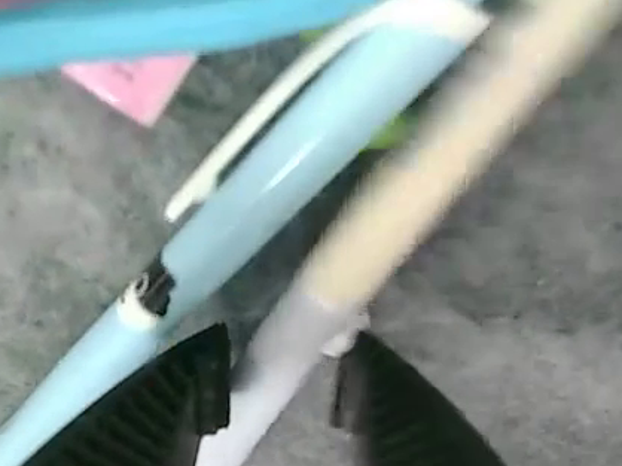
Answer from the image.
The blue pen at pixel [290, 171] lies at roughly 96 millimeters from the camera.
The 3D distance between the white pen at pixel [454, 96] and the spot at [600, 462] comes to 87 millimeters.
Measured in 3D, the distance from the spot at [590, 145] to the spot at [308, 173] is 46 millimeters.
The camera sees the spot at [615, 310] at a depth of 122 millimeters.
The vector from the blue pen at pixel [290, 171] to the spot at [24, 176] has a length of 47 millimeters.
